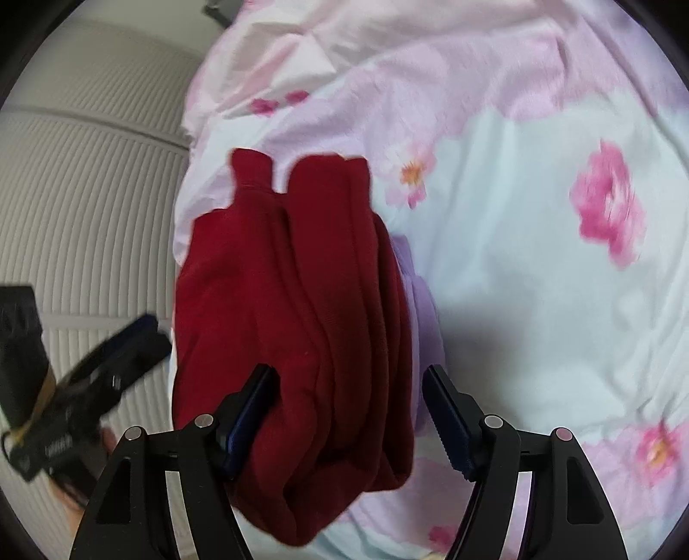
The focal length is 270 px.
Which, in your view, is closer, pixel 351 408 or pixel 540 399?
pixel 351 408

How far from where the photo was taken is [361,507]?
237 millimetres

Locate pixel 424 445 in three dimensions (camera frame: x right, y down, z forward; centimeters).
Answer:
(6.7, 13.1, 20.2)

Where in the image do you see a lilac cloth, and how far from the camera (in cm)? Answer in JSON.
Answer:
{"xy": [423, 310], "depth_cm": 18.3}

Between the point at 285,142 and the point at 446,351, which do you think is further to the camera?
the point at 285,142

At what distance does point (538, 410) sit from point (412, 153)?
9.26 inches

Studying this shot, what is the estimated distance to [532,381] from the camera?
150 millimetres

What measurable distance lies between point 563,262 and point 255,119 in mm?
392

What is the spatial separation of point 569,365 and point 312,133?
1.073 ft

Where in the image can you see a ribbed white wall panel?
(86, 206)

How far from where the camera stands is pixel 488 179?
15.7 cm

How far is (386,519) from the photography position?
216mm

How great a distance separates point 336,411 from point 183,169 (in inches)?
55.24

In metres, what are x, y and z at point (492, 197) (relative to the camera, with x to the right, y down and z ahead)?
(0.101, -0.069, 0.158)

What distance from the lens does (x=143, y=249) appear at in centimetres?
81.8

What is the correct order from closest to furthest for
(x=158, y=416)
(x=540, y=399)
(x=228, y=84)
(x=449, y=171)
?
(x=540, y=399), (x=449, y=171), (x=228, y=84), (x=158, y=416)

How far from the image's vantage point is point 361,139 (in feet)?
0.77

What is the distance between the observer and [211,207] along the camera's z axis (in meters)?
0.35

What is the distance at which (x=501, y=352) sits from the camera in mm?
166
